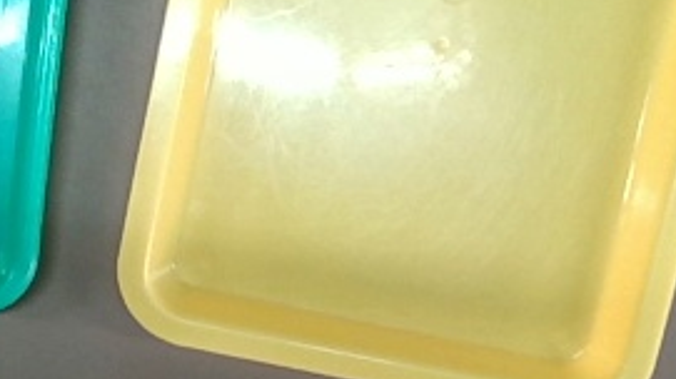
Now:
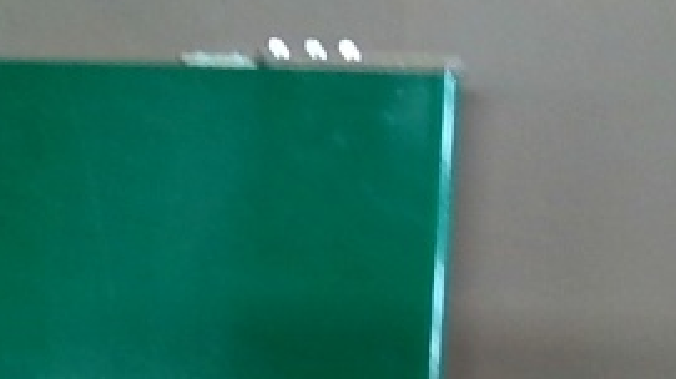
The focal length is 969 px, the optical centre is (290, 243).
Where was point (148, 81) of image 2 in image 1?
out of view
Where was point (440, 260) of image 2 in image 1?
out of view
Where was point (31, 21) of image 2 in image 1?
out of view
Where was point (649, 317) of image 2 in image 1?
out of view
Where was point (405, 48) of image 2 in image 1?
out of view
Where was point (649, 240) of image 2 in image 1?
out of view
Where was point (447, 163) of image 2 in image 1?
out of view
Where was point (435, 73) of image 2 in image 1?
out of view
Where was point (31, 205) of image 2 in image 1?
out of view
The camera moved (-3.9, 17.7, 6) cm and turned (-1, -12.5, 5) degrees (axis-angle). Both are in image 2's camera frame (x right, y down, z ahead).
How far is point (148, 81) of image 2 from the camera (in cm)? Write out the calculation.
Same point in image 1: out of view, so can't triangulate
Estimated depth ~ 39.7 cm
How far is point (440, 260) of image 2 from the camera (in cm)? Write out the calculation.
Same point in image 1: out of view, so can't triangulate
Estimated depth ~ 39.3 cm
